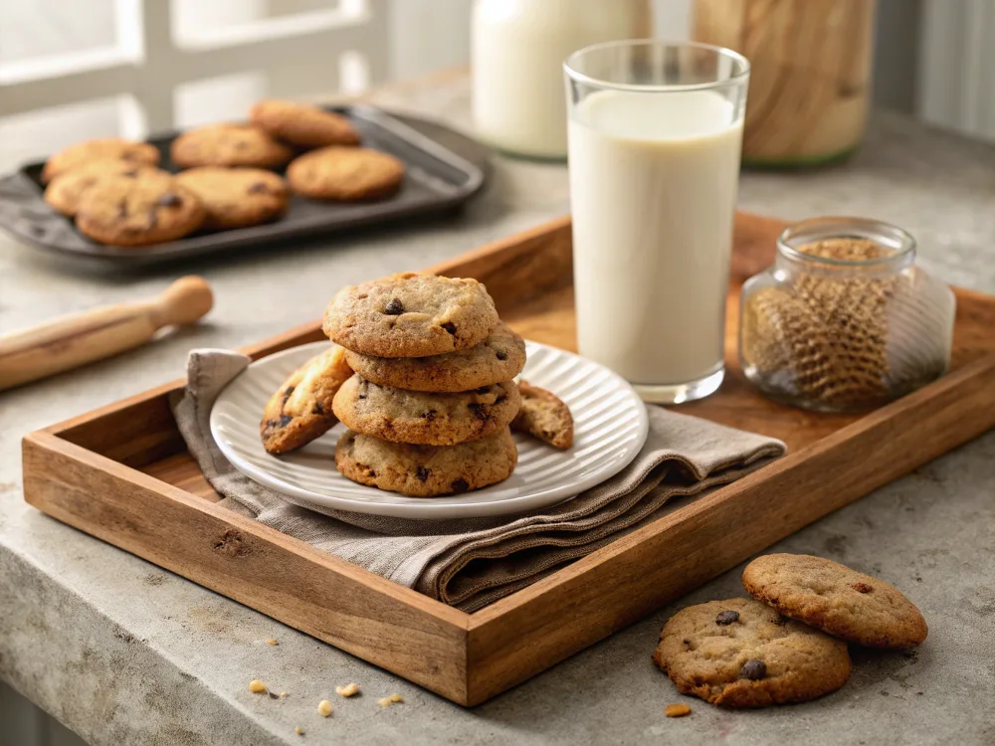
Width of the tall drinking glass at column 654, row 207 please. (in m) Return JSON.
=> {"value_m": 0.07}
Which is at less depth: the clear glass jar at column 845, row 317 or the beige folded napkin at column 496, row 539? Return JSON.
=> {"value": "beige folded napkin"}
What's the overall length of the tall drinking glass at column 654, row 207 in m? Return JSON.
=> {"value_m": 0.15}
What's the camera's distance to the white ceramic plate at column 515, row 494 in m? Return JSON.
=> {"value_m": 0.76}
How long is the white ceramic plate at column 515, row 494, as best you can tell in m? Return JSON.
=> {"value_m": 0.16}
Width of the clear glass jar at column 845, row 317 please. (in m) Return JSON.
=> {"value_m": 0.09}
